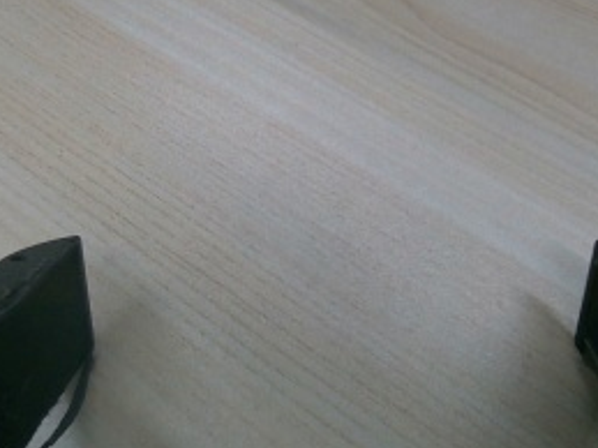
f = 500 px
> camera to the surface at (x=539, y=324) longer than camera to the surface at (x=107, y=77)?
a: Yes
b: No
b
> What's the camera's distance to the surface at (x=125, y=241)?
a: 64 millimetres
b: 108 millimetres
b
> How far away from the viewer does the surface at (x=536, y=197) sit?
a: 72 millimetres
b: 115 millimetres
b
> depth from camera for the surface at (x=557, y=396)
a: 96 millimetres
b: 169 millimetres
a
